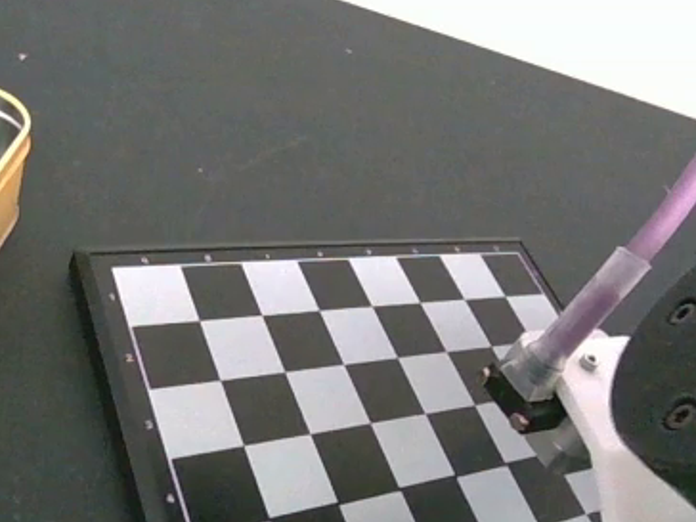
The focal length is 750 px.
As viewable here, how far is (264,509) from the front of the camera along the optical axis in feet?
0.929

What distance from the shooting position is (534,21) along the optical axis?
72.5 centimetres

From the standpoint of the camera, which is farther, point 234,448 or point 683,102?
point 683,102

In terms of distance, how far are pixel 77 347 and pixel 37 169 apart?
0.359 ft

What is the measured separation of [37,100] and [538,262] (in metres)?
0.322

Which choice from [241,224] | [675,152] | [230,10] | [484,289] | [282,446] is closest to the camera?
[282,446]

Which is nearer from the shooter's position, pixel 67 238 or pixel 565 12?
pixel 67 238

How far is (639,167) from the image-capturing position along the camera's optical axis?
0.662 meters

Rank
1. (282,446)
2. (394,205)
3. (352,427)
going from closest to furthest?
(282,446) < (352,427) < (394,205)

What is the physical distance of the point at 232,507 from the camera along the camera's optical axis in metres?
0.278

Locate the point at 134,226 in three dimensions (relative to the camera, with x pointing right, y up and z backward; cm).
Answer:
(-10.7, 1.7, -37.2)

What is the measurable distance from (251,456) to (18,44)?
0.944 ft

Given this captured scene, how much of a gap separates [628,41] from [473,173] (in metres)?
0.317

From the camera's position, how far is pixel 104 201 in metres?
0.375

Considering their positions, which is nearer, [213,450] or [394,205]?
[213,450]

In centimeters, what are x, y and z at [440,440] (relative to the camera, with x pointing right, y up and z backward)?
(4.2, -8.3, -34.4)

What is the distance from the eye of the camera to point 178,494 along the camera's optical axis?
0.272 m

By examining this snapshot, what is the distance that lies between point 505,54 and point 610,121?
0.366ft

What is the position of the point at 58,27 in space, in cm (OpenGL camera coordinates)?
(-17.8, 14.3, -45.7)

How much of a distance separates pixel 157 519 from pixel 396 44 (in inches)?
18.32

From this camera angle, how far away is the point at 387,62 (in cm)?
60.2

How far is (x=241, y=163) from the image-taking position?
0.442m

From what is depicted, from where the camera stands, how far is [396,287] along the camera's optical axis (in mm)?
402
